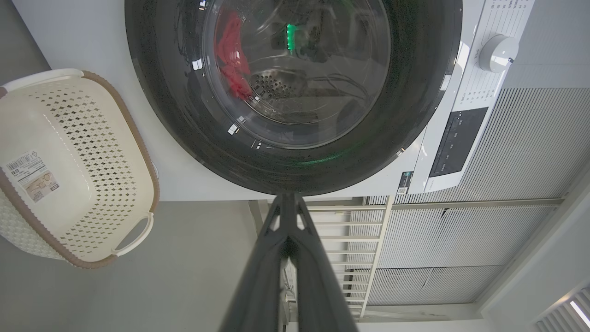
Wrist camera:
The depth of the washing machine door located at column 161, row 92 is 36 cm.
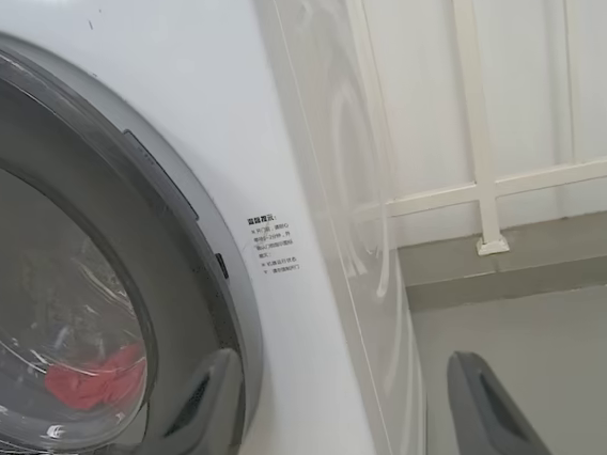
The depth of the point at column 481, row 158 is 128 cm.
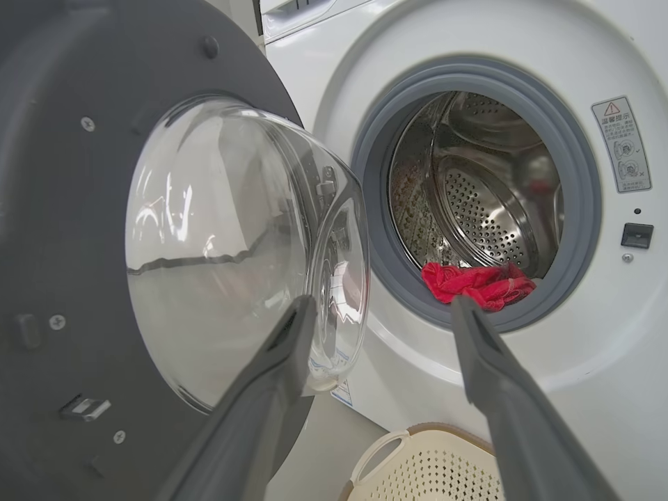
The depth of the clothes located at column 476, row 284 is 49 cm.
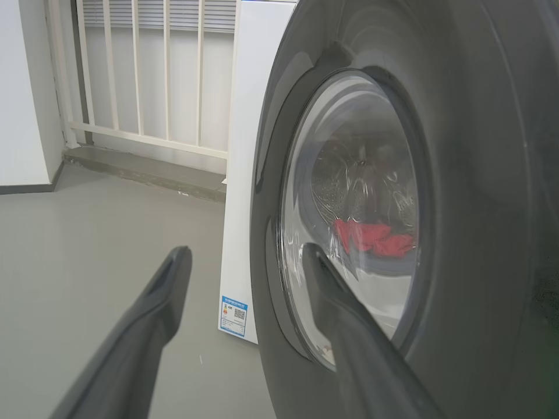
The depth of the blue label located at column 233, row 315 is 68 cm.
